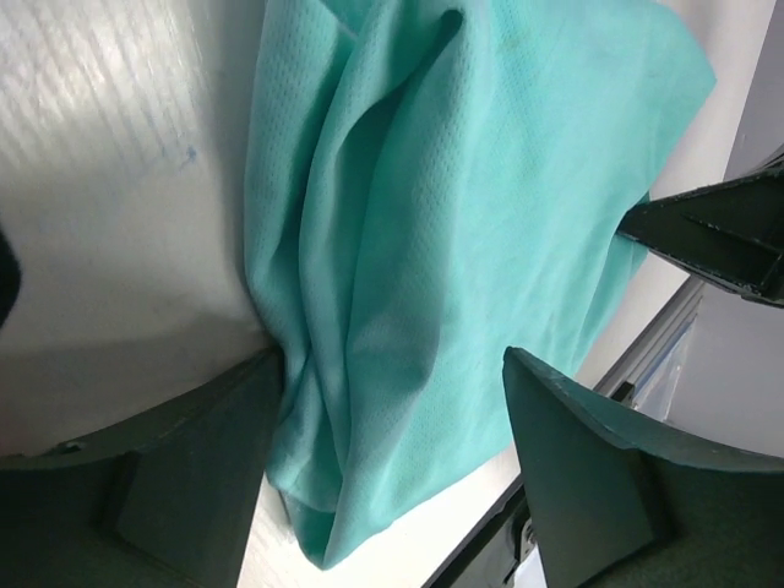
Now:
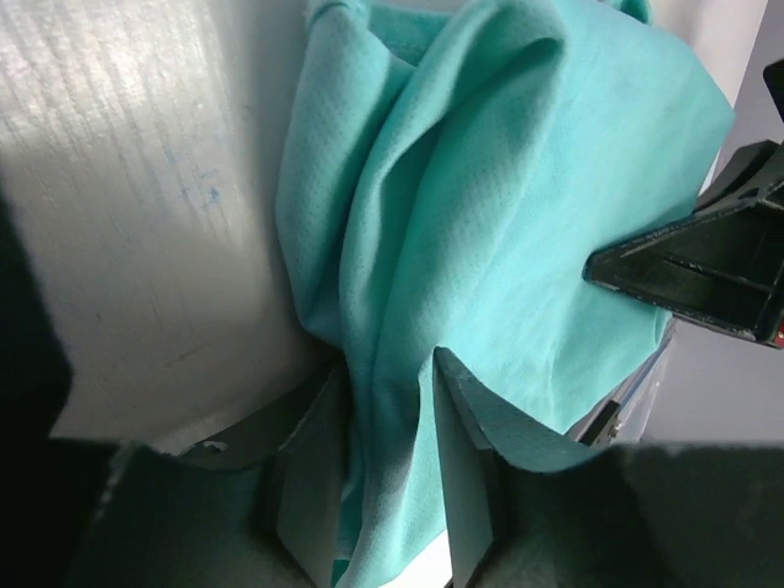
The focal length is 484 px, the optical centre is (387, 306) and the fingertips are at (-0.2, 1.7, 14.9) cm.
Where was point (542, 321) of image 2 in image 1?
[535, 293]
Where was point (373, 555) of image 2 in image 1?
[360, 506]
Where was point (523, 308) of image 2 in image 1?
[515, 279]
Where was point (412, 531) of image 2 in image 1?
[402, 484]
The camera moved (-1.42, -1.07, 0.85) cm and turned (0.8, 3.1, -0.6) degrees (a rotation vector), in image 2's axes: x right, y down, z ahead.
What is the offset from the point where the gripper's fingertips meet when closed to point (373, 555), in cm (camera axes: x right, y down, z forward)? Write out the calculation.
In image 1: (360, 506)
Lens distortion: small
Corrected for the turn = (360, 506) rotated by (-0.8, -3.1, 0.6) degrees = (331, 514)
Disparity in x = 331 - 373 = -42 px
Pixels from centre = 331 - 387 = -56 px
Depth = (focal length * move right - pixels from centre * move ahead) / disparity = (484 * (-1.42) - (-56) * 0.85) / (-42) = (-687.28 - (-47.6)) / (-42) = -639.68 / (-42) = 15.2 cm
Right of the camera = (x - centre x) * depth / focal length = (373 - 387) * 15.2 / 484 = -0.4 cm
Down from the camera = (y - centre y) * depth / focal length = (555 - 306) * 15.2 / 484 = 7.8 cm
Offset = (right, down, depth) - fingertips = (-0.4, 7.8, 15.2) - (-0.2, 1.7, 14.9) = (-0.2, 6.1, 0.3) cm
Would closing now pinch that exact spot? no
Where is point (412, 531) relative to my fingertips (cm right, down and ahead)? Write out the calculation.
In image 1: (402, 484)
Lens distortion: small
Corrected for the turn = (402, 484) rotated by (-0.8, -3.1, 0.6) degrees = (374, 492)
Disparity in y = 492 - 531 = -39 px
Pixels from centre = 492 - 306 = 186 px
Depth = (focal length * move down - pixels from centre * move ahead) / disparity = (484 * (-1.07) - 186 * 0.85) / (-39) = (-517.88 - 158.1) / (-39) = -675.98 / (-39) = 17.3 cm
Right of the camera = (x - centre x) * depth / focal length = (412 - 387) * 17.3 / 484 = 0.9 cm
Down from the camera = (y - centre y) * depth / focal length = (531 - 306) * 17.3 / 484 = 8.0 cm
Offset = (right, down, depth) - fingertips = (0.9, 8.0, 17.3) - (-0.2, 1.7, 14.9) = (1.1, 6.3, 2.4) cm
Would closing now pinch that exact spot? no
